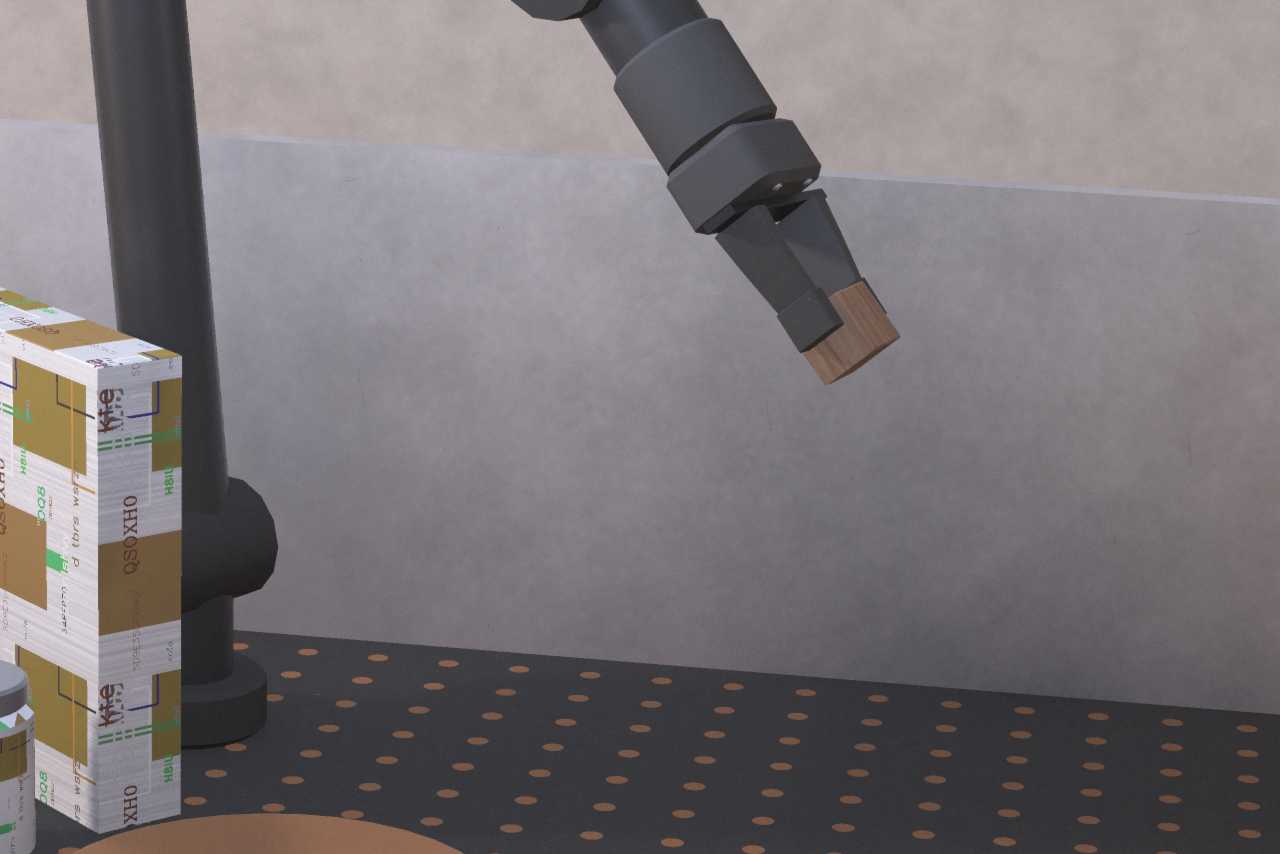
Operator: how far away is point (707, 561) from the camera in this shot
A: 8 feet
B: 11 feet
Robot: A
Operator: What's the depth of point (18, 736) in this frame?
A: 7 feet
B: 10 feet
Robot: A
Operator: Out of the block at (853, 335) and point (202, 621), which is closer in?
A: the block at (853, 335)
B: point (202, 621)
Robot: A
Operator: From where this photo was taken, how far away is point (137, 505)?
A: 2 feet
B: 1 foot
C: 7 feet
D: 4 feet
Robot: C
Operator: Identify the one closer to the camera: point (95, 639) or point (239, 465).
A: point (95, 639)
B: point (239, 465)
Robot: A
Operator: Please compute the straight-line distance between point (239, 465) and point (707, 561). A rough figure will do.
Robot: 1 foot
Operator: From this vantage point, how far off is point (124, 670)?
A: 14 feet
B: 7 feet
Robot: B
